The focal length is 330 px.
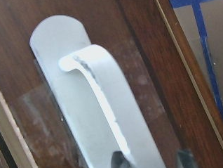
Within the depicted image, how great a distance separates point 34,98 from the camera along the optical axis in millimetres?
160

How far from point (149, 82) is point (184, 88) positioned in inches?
5.01

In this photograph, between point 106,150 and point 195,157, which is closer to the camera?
point 106,150

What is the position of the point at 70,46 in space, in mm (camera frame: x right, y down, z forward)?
(-20, -18, 161)

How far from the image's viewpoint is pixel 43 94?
0.161 metres

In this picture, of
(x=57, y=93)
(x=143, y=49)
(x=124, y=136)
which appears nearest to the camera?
(x=124, y=136)

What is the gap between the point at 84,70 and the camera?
14.2 cm

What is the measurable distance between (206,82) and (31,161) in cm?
20.2

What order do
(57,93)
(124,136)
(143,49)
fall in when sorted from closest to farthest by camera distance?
(124,136) < (57,93) < (143,49)

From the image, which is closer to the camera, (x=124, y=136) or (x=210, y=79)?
(x=124, y=136)

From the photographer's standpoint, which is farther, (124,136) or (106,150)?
(106,150)

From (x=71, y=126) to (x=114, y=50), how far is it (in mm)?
47

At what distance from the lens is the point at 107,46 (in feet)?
0.580

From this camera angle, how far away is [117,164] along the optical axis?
13.5 centimetres

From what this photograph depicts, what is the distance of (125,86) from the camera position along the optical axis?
0.464 feet

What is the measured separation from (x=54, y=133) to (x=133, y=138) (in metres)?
0.044

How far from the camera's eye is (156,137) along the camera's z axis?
184mm

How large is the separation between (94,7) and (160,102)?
6.5cm

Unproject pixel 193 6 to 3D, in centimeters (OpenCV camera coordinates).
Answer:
(7.3, -6.9, 29.0)

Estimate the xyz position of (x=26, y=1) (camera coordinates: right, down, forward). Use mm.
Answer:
(-41, -40, 161)

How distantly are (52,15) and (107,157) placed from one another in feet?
0.247

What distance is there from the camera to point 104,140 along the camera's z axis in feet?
0.528

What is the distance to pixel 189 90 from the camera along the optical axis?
307 millimetres
